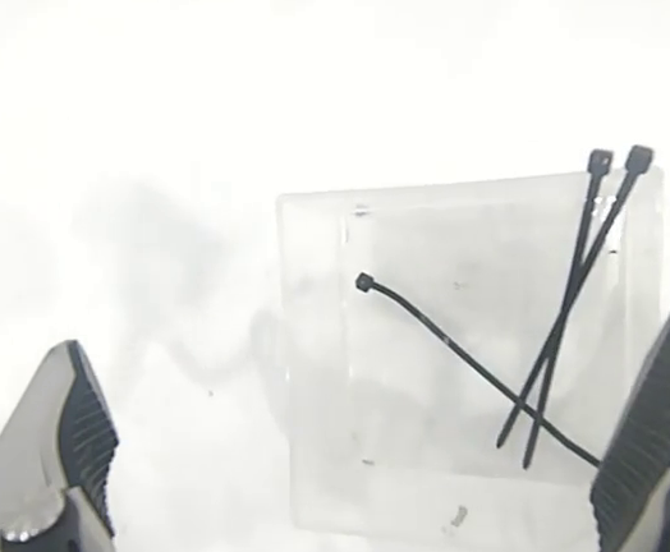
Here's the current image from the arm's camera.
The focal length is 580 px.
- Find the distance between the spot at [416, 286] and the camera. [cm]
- 18.0 cm
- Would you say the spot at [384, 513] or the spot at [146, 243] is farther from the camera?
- the spot at [146, 243]
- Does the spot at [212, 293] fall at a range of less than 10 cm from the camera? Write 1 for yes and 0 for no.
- 0
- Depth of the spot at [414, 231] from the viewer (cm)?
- 18.0 cm
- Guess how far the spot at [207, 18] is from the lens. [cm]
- 20.7 cm
